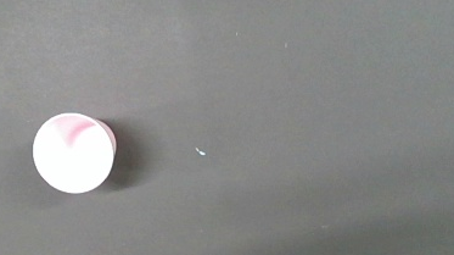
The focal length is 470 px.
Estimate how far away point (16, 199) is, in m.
0.542
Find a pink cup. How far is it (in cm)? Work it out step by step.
Location: (73, 151)
Endpoints: (33, 153), (115, 153)
Size in pixels = 115 - 33 = 82 px
Actual size: about 8.0 cm
Distance from the camera = focal length * actual size / size in pixels = 470 * 8.0 / 82 = 45.9 cm
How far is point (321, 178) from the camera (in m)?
0.526
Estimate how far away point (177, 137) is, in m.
0.522
